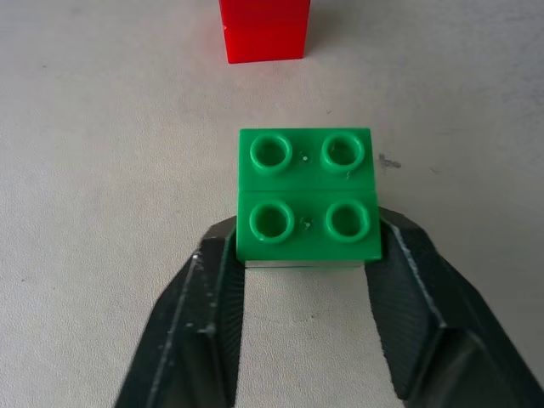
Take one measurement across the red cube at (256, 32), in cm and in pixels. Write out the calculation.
Real size ≈ 3.2 cm
Endpoints: (223, 32), (307, 32)
Size in the image = 307 - 223 = 84 px
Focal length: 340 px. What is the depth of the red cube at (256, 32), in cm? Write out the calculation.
Depth = focal length * real size / size in the image = 340 * 3.2 / 84 = 13.0 cm
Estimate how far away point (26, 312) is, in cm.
11.1
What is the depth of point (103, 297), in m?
0.112
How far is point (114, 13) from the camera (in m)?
0.148
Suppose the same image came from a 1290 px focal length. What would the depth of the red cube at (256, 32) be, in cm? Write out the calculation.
Depth = focal length * real size / size in the image = 1290 * 3.2 / 84 = 49.1 cm
